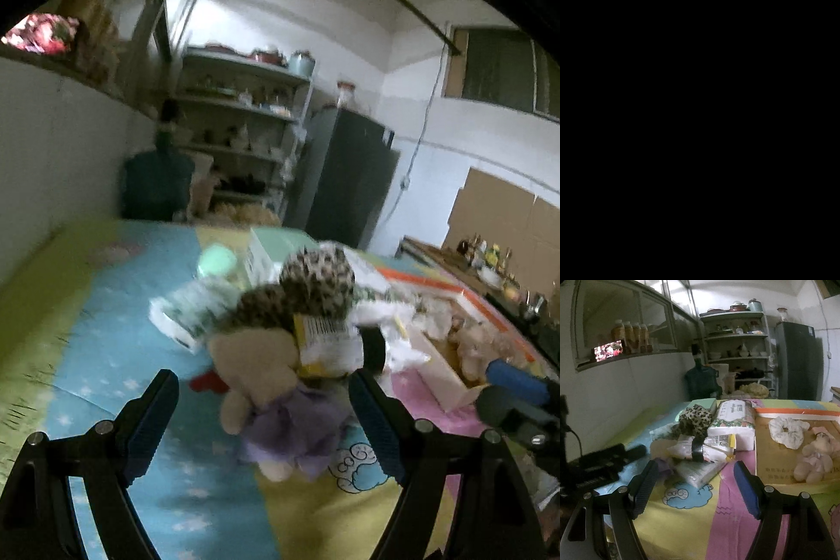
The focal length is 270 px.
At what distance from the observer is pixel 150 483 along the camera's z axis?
0.309 ft

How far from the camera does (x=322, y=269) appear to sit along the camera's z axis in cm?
20.4

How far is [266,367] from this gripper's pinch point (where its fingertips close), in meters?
0.026

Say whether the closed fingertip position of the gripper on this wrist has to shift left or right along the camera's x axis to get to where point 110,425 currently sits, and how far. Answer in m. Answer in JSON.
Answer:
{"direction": "left", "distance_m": 0.046}

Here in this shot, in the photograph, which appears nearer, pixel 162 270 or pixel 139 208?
pixel 162 270

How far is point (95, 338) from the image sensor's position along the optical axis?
168 millimetres

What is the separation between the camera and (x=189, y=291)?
210 mm

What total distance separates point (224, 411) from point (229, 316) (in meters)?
0.084

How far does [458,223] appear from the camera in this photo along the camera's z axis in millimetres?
1511

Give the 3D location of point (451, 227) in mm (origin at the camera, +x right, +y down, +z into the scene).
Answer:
(1220, -396, 1568)

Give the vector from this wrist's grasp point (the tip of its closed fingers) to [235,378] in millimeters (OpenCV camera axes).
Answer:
(-18, 13, 20)

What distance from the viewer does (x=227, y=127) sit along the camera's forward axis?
6.059 feet

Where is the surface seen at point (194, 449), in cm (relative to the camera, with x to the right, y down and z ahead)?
(-4.8, 9.6, 12.3)

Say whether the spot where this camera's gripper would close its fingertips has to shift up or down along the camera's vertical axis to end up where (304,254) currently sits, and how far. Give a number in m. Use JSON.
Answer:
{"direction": "up", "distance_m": 0.065}

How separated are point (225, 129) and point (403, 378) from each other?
2.150 metres

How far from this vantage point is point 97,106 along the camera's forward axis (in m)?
0.370

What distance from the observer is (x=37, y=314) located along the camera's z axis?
0.163 metres

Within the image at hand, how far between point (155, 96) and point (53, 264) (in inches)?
71.72

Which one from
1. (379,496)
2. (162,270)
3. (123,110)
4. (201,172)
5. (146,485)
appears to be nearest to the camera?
(146,485)

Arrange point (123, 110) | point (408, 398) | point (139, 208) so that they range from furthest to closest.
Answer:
1. point (139, 208)
2. point (123, 110)
3. point (408, 398)

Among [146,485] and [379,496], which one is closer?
[146,485]

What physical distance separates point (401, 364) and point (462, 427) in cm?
10.6

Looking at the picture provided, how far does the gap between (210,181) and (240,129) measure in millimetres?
756

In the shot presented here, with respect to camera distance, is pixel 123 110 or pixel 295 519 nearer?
pixel 295 519

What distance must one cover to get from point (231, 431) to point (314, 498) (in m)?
0.064

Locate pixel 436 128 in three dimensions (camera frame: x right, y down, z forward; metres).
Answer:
(1.281, -1.250, 1.607)

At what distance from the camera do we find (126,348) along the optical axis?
17.1 centimetres
